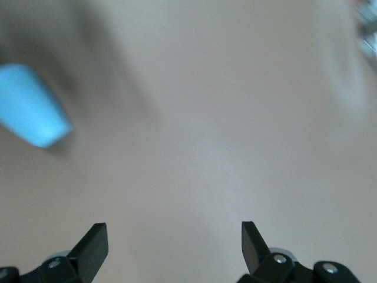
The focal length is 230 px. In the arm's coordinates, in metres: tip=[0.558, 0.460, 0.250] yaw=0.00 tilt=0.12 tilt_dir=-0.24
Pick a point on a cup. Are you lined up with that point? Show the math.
Cup: at (29, 106)
Going straight down, the gripper lands at: (166, 157)
Error right in the picture ≈ -0.182 m
Error up in the picture ≈ 0.089 m
Picture right, in the arm's axes = (cos(yaw), sin(yaw)) = (cos(0.00), sin(0.00)) = (1.000, 0.000)
Picture up, in the arm's axes = (-sin(yaw), cos(yaw)) = (0.000, 1.000)
Move = error right * picture right + error up * picture up = -0.182 * (1.000, 0.000) + 0.089 * (0.000, 1.000) = (-0.182, 0.089) m
Goal = tip + move = (0.558, 0.460) + (-0.182, 0.089) = (0.376, 0.549) m
Distance to move = sqrt((-0.182)^2 + 0.089^2) = 0.203 m
Lined up (within 0.02 m)? 0.203 >= 0.02, so no
